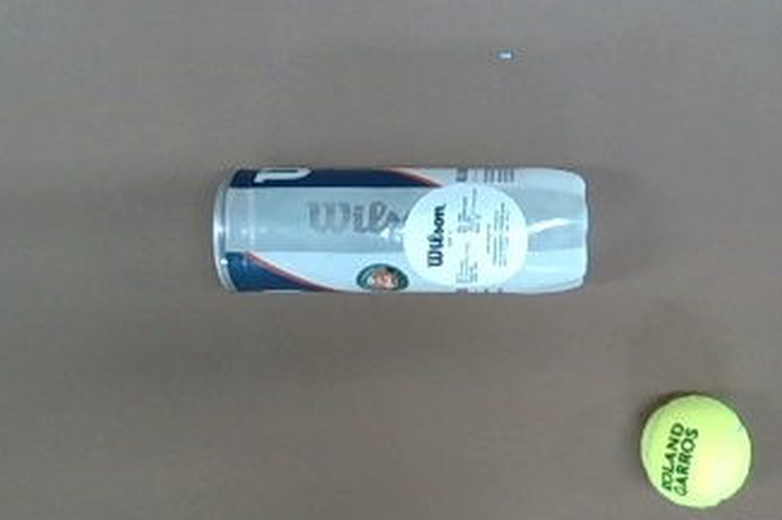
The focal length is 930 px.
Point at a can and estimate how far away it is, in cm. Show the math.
Position in the image: (298, 228)
Edges: (214, 231), (586, 231)
Size in pixels = 586 - 214 = 372 px
True size ≈ 20.9 cm
Depth = focal length × true size / size in pixels = 930 × 20.9 / 372 = 52.2 cm
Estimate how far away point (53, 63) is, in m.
0.57
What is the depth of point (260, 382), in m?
0.61
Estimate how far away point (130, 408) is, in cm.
61.5
